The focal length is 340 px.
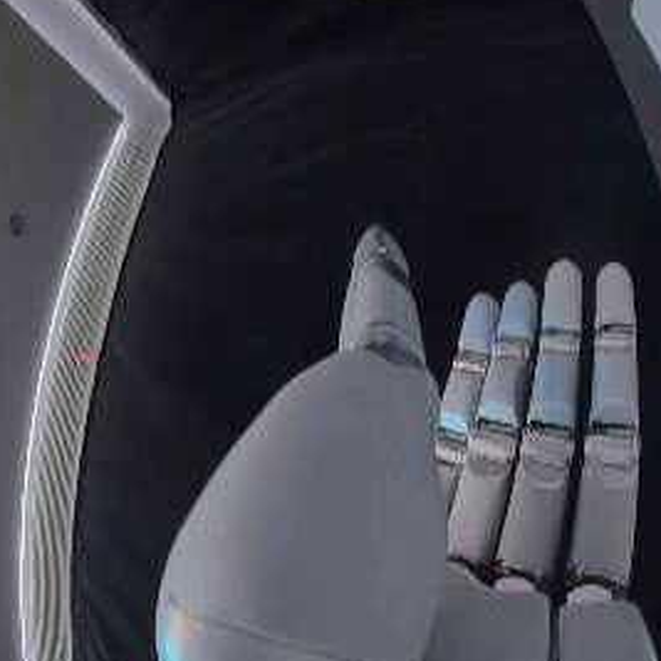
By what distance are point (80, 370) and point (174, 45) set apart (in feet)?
4.21

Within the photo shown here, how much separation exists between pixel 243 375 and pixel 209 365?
0.414 feet

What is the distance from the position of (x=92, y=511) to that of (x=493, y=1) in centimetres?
178.4

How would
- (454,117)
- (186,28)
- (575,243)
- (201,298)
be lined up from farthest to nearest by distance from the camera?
1. (186,28)
2. (201,298)
3. (454,117)
4. (575,243)

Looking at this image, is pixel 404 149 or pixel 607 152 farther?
pixel 404 149

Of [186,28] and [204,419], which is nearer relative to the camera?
[204,419]

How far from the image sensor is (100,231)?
1.29 m

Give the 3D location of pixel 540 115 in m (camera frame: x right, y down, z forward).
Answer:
(0.428, -0.375, 0.573)

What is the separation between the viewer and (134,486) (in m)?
0.82

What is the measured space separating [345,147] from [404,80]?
22.5 centimetres

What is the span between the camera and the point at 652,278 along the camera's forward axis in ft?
1.29

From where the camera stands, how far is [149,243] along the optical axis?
1198mm

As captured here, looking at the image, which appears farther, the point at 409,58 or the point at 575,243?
the point at 409,58

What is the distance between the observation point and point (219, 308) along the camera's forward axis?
85.1 cm

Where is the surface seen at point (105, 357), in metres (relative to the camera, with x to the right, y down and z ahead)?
(-0.847, 0.067, 1.122)

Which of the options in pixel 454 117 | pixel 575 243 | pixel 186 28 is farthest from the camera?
pixel 186 28

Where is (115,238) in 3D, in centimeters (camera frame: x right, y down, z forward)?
(-94.8, -33.1, 132.0)

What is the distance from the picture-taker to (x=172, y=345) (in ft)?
2.99

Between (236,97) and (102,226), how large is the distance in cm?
72.5

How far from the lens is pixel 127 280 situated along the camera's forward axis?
1206 mm

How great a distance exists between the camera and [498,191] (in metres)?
0.57

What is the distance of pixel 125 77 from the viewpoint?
4.550ft

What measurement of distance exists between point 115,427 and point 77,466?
0.29 meters
